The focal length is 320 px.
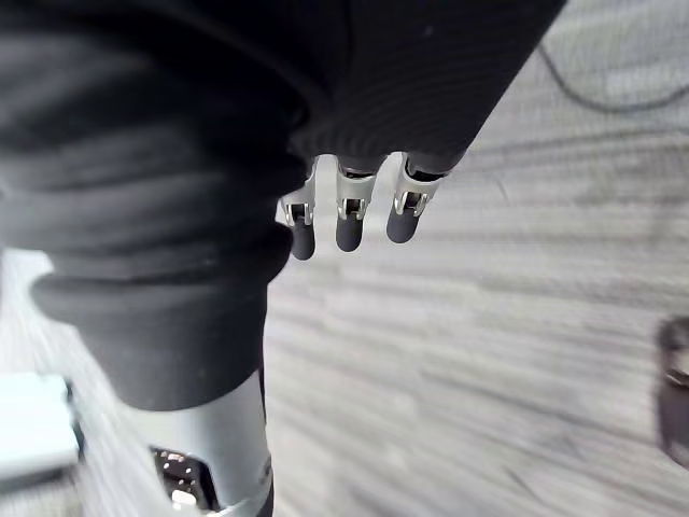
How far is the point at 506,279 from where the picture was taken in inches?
22.76

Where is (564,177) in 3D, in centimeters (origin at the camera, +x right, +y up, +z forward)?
(38.0, 15.5, 53.4)

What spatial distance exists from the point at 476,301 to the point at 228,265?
0.626 metres

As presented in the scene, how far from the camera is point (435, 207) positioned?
0.680 meters

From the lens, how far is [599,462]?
18.55 inches

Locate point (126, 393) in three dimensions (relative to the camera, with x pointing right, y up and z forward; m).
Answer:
(-0.040, -0.024, 0.063)

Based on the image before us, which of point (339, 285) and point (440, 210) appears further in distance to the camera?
point (339, 285)

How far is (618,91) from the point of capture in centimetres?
49.5

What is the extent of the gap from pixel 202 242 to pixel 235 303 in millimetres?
13

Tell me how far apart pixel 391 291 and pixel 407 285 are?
0.137ft

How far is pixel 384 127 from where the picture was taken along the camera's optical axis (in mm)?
81

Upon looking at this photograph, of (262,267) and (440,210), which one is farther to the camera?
(440,210)

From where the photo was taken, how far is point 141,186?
0.145 ft

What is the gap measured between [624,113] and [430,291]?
0.417m

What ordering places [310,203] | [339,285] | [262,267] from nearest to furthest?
[262,267] < [310,203] < [339,285]

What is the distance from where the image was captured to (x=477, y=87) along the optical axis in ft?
0.241

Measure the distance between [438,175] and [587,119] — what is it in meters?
0.564

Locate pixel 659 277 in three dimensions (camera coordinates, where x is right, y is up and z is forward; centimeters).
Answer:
(45.5, -0.8, 44.8)

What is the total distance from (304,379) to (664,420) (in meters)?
0.701

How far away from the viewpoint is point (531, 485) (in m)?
0.524

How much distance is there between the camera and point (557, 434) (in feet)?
1.669

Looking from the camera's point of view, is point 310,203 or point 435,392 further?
point 435,392

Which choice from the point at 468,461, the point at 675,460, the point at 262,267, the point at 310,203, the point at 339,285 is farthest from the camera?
the point at 339,285
